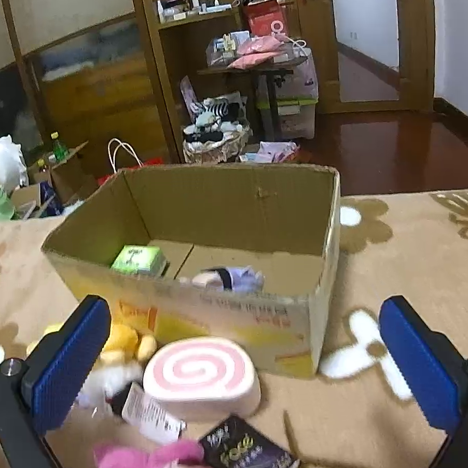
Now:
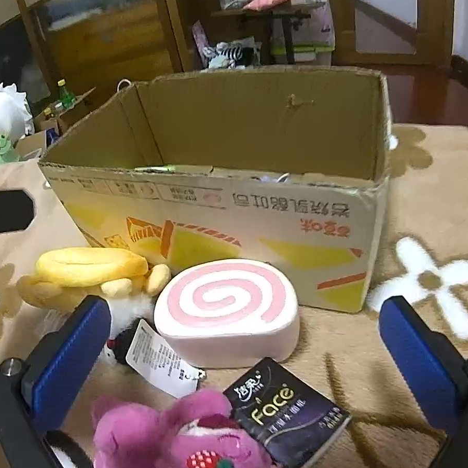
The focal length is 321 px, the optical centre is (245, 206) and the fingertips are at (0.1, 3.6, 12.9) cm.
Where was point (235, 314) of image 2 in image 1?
[205, 383]
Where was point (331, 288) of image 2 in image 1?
[285, 361]
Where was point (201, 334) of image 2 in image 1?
[179, 397]
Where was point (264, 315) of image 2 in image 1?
[228, 384]
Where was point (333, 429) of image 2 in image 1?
out of view
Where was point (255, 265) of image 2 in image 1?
[221, 344]
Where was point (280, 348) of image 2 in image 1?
[243, 408]
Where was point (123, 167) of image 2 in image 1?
[114, 253]
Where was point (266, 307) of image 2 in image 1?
[229, 378]
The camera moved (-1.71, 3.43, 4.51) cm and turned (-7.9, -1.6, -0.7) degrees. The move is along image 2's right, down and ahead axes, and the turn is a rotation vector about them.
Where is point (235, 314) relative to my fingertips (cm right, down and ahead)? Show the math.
In image 1: (205, 383)
Lens distortion: too large to triangulate
Depth by eye: about 16.1 cm
Right of the camera: about -0.5 cm
Down from the camera: about 5.7 cm
Offset = (right, down, depth) - fingertips = (-0.5, 5.7, 16.1) - (0.1, 3.6, 12.9) = (-0.6, 2.1, 3.2) cm
Between the fingers? no
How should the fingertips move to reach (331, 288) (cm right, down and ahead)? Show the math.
In image 1: (285, 361)
Lens distortion: noticeable, but triangulation still works here
Without the rotation = (285, 361) rotated by (7.9, 1.6, 0.7) degrees = (290, 310)
Shift in x = 290 - 331 = -41 px
Pixels from centre = 290 - 245 = 45 px
Depth = (focal length * move right - pixels from centre * move ahead) / shift = (321 * (-1.71) - 45 * 4.51) / (-41) = (-548.91 - 202.95) / (-41) = -751.86 / (-41) = 18.3 cm
Right of the camera: about 5.2 cm
Down from the camera: about 4.9 cm
Offset = (right, down, depth) - fingertips = (5.2, 4.9, 18.3) - (0.1, 3.6, 12.9) = (5.1, 1.3, 5.4) cm
Between the fingers? no
